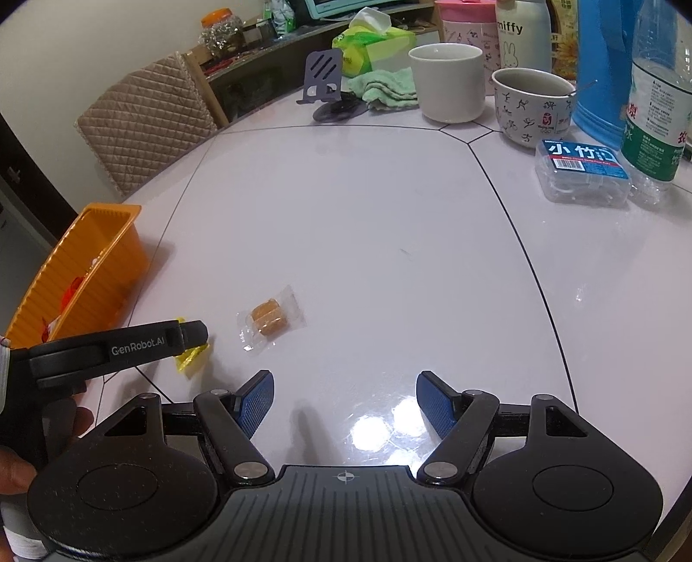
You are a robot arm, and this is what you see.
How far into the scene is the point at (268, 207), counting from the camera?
Somewhere near 32.0 cm.
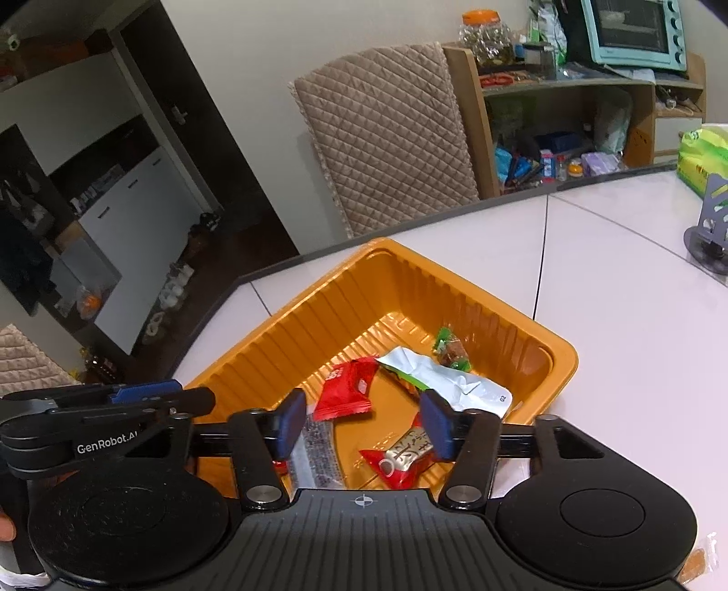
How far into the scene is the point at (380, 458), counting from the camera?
Somewhere near 21.5 cm.
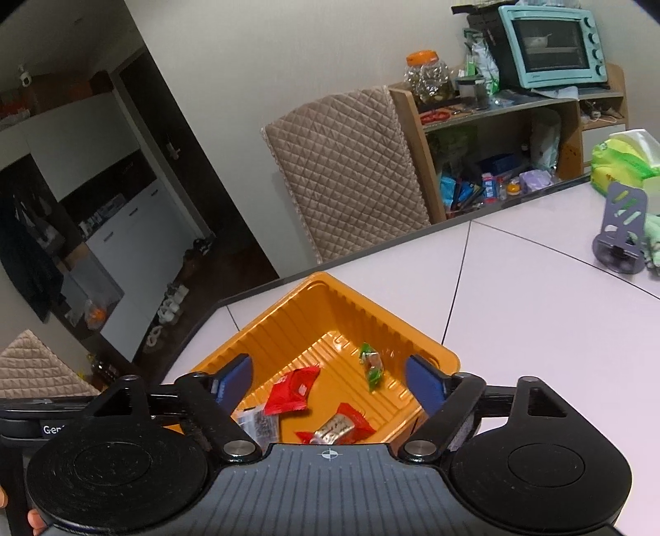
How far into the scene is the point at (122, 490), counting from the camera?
Somewhere near 3.6 cm.
